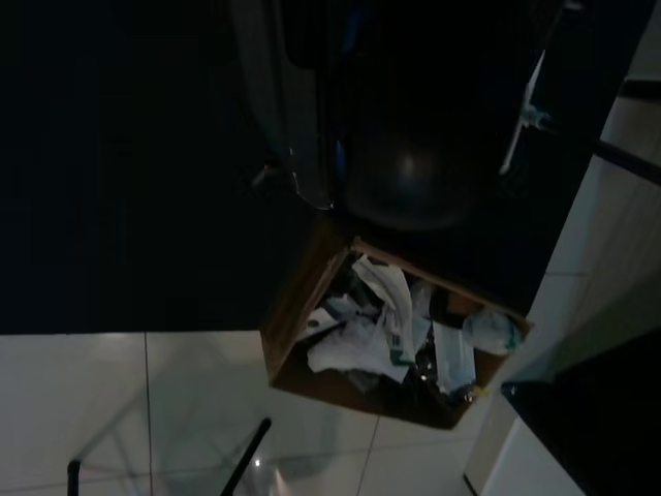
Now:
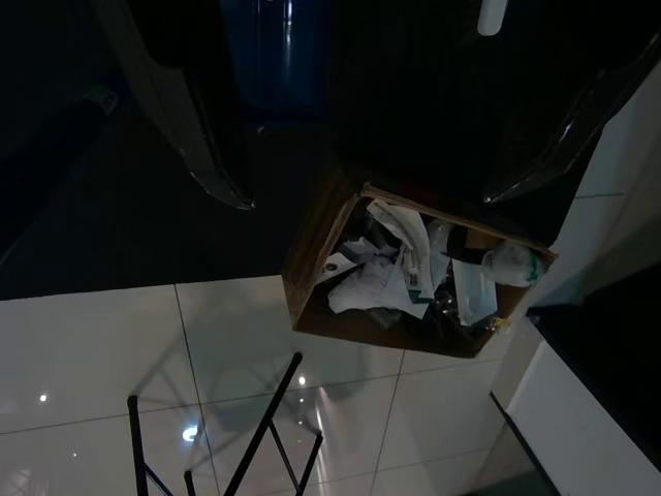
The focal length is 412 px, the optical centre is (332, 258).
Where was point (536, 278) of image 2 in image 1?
[514, 346]
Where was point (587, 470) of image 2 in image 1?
out of view
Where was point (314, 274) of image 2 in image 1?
[297, 327]
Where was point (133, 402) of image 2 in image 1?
[75, 469]
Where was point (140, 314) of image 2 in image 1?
[102, 364]
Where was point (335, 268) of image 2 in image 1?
[316, 324]
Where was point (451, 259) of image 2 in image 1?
[432, 323]
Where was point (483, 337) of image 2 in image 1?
[461, 408]
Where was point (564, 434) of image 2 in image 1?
out of view
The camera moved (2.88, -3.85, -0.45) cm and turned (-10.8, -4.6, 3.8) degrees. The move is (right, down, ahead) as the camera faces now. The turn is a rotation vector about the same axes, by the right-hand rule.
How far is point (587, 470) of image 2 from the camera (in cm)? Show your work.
In image 1: out of view, so can't triangulate
Depth: about 94.5 cm
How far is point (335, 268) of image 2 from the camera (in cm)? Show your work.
In image 1: (316, 324)
Lens distortion: small
With the camera's turn undone = (316, 324) rotated by (10.8, 4.6, -3.8) degrees = (351, 246)
Parallax in y = 246 - 268 = -22 px
Pixels from centre = 246 - 258 = -12 px
Depth = (focal length * move down - pixels from centre * move ahead) / parallax = (412 * (-3.85) - (-12) * (-0.45)) / (-22) = (-1586.2 - 5.4) / (-22) = -1591.6 / (-22) = 72.3 cm
